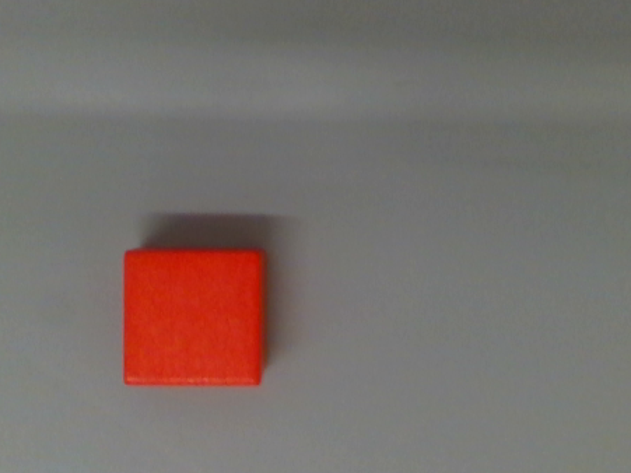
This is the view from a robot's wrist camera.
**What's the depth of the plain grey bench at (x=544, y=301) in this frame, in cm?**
Roughly 30.0 centimetres.

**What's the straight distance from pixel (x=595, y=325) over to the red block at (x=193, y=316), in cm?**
roughly 13.9 centimetres

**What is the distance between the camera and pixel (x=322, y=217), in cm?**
I'd estimate 30.2 centimetres.

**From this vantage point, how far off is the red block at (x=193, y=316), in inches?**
Roughly 11.1 inches from the viewpoint.

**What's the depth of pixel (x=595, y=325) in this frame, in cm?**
Looks like 29.9 centimetres.

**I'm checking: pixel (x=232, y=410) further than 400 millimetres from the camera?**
no

